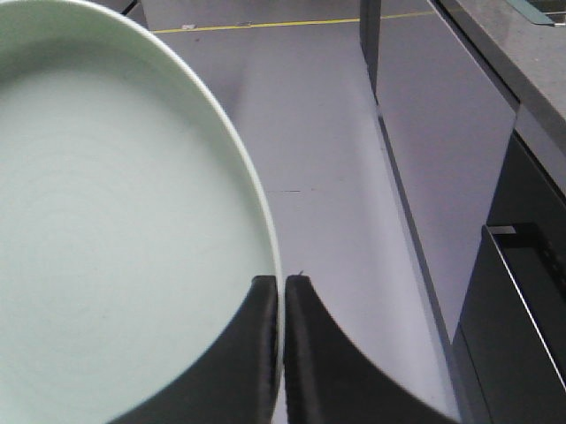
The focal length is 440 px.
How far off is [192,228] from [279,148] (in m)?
1.858

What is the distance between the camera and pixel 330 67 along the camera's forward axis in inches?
103.71

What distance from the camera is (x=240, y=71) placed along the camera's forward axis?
270.0 cm

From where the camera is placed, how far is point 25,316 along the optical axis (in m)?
0.152

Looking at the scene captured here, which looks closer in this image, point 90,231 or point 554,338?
point 90,231

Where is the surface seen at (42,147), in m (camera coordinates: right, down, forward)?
(-0.083, -0.017, 0.152)

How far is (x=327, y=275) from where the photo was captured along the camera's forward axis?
1.384 m

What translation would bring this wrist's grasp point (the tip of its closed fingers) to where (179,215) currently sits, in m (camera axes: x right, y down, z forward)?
(-0.033, -0.024, 0.020)

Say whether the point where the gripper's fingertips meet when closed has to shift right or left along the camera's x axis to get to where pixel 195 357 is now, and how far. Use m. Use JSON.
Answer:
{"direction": "left", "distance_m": 0.027}

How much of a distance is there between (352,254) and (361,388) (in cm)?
140.4

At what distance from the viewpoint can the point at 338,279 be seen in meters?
1.368

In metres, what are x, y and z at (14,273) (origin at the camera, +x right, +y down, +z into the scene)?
(-0.094, 0.027, 0.154)

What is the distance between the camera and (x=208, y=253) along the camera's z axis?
0.449 feet

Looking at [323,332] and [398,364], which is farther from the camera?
[398,364]

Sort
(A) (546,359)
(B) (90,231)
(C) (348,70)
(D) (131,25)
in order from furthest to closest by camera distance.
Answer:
(C) (348,70)
(A) (546,359)
(B) (90,231)
(D) (131,25)

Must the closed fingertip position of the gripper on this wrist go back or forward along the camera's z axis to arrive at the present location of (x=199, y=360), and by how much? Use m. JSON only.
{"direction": "back", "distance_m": 0.046}

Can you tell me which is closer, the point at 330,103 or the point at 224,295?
the point at 224,295

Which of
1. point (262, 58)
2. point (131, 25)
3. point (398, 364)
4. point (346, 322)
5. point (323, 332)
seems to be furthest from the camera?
point (262, 58)

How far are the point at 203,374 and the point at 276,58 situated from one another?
288.7 centimetres

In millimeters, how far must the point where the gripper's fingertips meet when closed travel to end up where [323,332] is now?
35

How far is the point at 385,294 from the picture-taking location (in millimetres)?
1309

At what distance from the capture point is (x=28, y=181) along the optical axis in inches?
6.04

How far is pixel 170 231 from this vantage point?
5.55 inches

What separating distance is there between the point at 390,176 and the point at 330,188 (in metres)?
0.253

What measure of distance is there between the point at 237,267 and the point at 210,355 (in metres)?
0.056

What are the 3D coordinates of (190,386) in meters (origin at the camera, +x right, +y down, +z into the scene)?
(-0.014, 0.029, 0.067)

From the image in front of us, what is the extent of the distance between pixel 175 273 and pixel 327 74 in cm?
255.0
